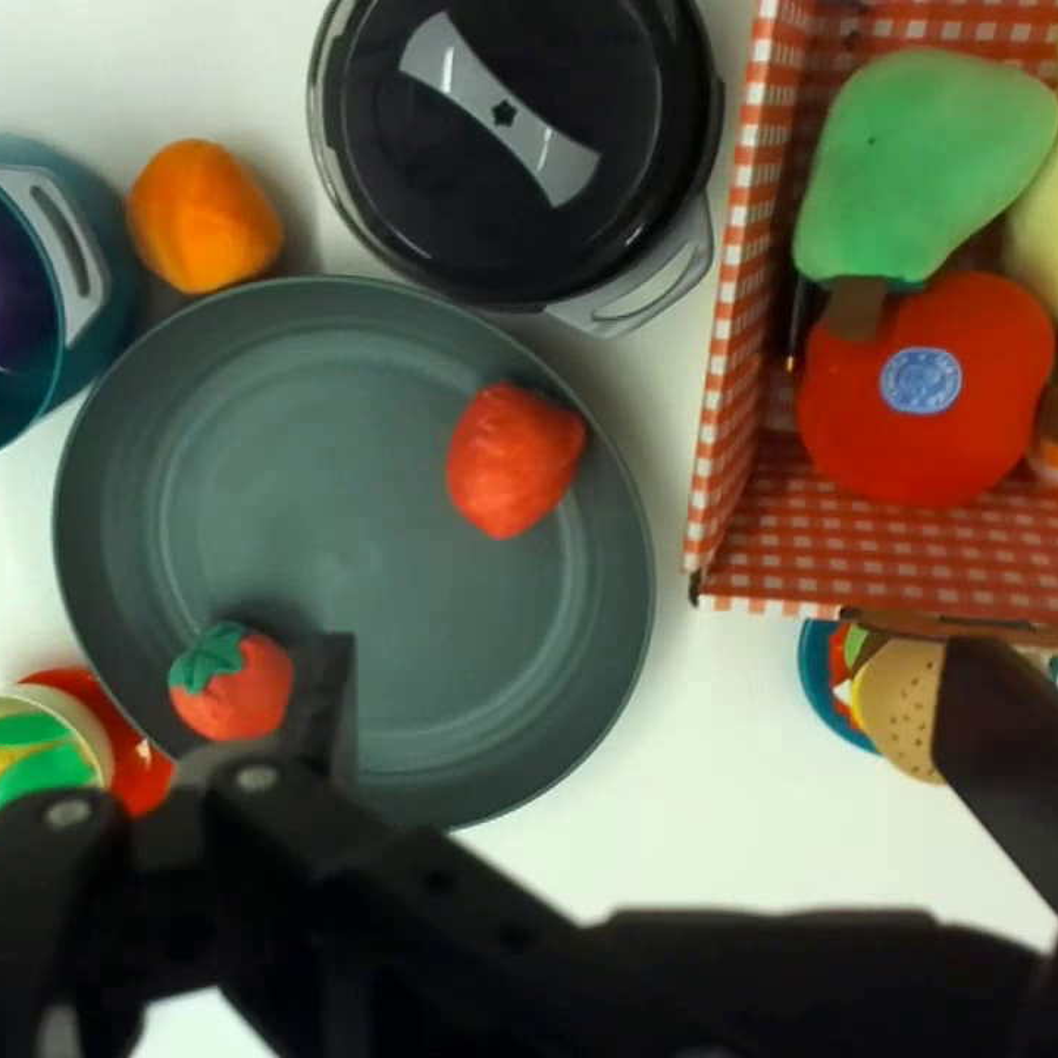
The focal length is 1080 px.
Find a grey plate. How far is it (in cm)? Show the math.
Pixel: (256, 512)
Opposite edges: (65, 457), (650, 628)
Size in the image = sqrt((650 - 65)^2 + (628 - 457)^2) = 609 px
Actual size ≈ 24.8 cm
Depth = focal length * actual size / size in the image = 1080 * 24.8 / 609 = 44.0 cm
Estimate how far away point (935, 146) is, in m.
0.309
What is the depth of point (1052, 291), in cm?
34.5
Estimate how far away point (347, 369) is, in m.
0.435
